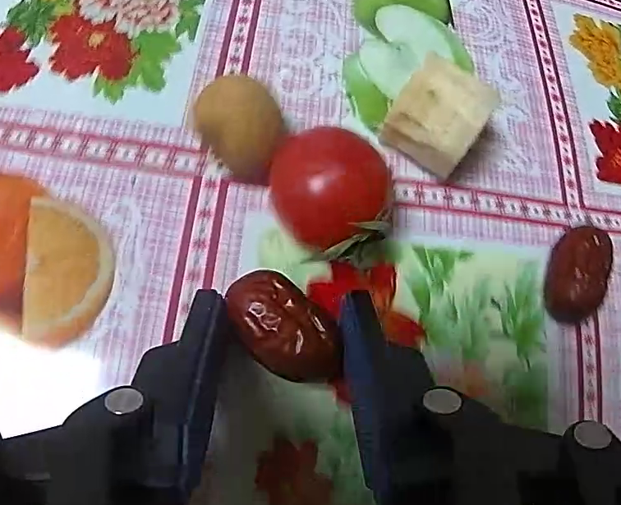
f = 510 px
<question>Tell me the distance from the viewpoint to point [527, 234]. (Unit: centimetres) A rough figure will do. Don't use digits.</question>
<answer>Fifteen centimetres</answer>
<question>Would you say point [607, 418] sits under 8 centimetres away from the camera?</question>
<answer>No</answer>
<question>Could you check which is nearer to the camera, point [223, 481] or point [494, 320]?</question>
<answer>Point [223, 481]</answer>
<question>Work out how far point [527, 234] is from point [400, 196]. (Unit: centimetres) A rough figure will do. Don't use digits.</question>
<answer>Five centimetres</answer>
